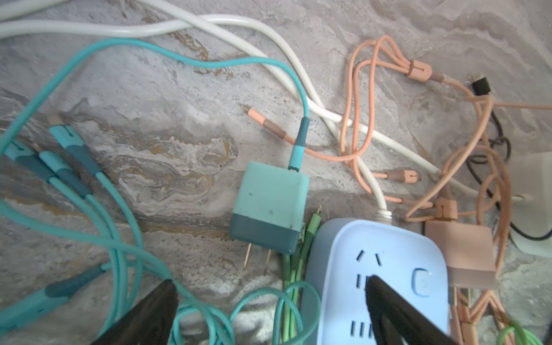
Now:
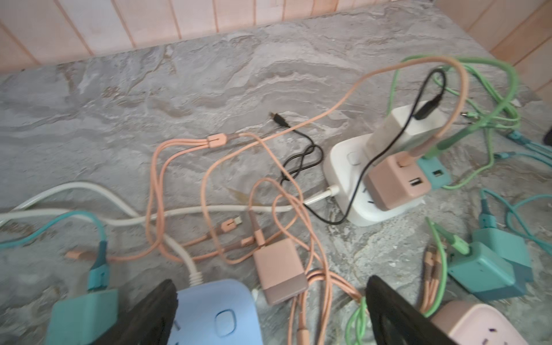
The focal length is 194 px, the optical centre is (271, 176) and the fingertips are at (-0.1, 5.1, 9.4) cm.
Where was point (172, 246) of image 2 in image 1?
[365, 170]
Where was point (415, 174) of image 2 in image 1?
out of view
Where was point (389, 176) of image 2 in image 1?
out of view
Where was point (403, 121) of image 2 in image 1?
out of view
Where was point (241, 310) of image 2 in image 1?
[436, 277]
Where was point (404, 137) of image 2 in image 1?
out of view
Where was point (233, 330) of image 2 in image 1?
[428, 295]
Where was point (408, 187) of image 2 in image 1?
out of view
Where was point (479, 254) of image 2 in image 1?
out of view
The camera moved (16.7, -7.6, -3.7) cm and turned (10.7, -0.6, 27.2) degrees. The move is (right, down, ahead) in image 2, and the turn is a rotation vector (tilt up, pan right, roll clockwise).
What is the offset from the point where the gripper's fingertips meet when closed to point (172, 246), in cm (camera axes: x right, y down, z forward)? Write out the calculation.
Match in image 1: (365, 170)
Lens distortion: small
Without the rotation = (365, 170) rotated by (-10.7, 0.6, -27.2) degrees = (362, 162)
Disparity in x = 362 − 172 = 190 px
Pixels from centre = 362 − 271 = 91 px
Depth = (focal length × move right − pixels from centre × move ahead) / disparity = (194 × 16.7 − 91 × (-3.7)) / 190 = (3239.8 − (-336.7)) / 190 = 3576.5 / 190 = 18.8 cm
Right of the camera ≈ -9.5 cm
Down from the camera ≈ 6.3 cm
Offset = (right, down, depth) − fingertips = (-9.5, 6.3, 18.8) − (-0.1, 5.1, 9.4) = (-9.4, 1.2, 9.4) cm
Between the fingers? no
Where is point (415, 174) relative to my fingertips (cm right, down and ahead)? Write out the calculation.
Match in image 1: out of view, so can't triangulate
Depth ≈ 17.4 cm
Right of the camera = (x − centre x) × depth / focal length = (415 − 271) × 17.4 / 194 = 12.9 cm
Down from the camera = (y − centre y) × depth / focal length = (174 − 176) × 17.4 / 194 = -0.2 cm
Offset = (right, down, depth) − fingertips = (12.9, -0.2, 17.4) − (-0.1, 5.1, 9.4) = (13.0, -5.3, 8.0) cm
Between the fingers? no
